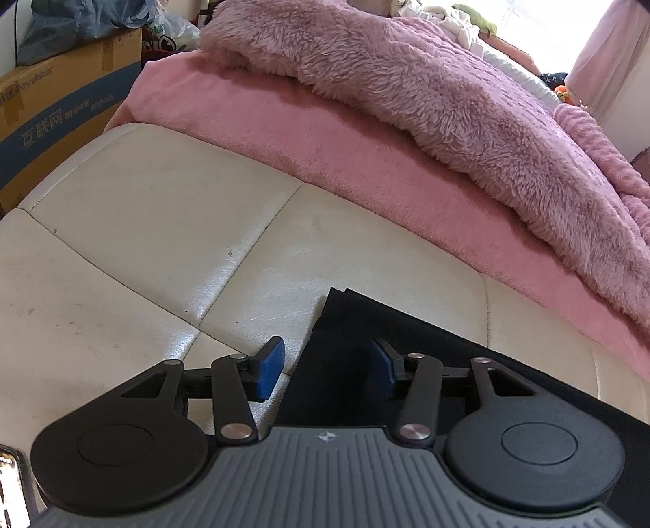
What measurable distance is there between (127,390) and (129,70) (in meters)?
1.084

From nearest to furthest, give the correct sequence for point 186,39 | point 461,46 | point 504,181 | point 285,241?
1. point 285,241
2. point 504,181
3. point 186,39
4. point 461,46

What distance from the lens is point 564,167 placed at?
0.815 ft

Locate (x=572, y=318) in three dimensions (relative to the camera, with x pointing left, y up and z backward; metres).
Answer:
(-0.304, -0.059, -0.277)

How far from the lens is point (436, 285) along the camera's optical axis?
235 millimetres

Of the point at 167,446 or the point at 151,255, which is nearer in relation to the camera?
the point at 167,446

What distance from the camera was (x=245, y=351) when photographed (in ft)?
0.532

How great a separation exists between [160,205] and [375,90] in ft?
0.707

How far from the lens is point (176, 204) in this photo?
206 millimetres

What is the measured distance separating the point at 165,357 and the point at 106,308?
51 mm

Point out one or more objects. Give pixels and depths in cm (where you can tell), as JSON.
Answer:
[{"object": "pink sheet", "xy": [325, 154], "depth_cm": 26.8}, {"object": "fluffy pink blanket", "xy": [447, 101], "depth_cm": 24.4}, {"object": "black pants", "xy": [410, 345], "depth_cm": 17.6}, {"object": "cardboard box", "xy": [61, 106]}]

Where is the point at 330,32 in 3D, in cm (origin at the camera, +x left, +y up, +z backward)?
(-0.5, 23.1, -22.7)

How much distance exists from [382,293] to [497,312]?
0.120 metres

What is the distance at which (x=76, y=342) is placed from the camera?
0.420 feet

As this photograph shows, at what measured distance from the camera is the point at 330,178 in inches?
10.45

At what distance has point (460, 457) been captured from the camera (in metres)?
0.048

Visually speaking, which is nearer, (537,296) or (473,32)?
(537,296)

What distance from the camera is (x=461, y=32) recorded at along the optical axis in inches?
48.09
